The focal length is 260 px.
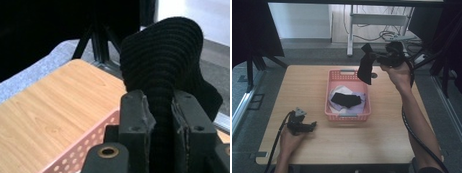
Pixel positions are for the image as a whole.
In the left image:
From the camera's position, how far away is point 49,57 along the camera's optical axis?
183.7 centimetres

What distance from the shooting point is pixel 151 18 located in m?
1.870

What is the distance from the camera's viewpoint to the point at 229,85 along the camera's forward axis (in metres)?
1.436

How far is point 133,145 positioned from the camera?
0.076 metres

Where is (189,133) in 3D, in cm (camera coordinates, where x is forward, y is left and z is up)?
(7.5, -2.2, -1.4)

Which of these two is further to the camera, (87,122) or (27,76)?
(27,76)

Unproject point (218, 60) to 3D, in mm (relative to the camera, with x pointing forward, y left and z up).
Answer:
(1610, -673, 167)

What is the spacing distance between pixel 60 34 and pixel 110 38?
29.0 centimetres

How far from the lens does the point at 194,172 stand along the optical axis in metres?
0.075

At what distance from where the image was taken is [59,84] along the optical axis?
626 millimetres

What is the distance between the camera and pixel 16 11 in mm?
1262

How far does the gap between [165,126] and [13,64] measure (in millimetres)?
1397

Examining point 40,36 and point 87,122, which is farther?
point 40,36

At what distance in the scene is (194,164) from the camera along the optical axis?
0.246ft

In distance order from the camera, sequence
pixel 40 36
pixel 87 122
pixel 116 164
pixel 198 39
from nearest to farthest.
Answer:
pixel 116 164, pixel 198 39, pixel 87 122, pixel 40 36

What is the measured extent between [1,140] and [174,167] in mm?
493

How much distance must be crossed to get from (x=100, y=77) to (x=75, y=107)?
0.111 meters
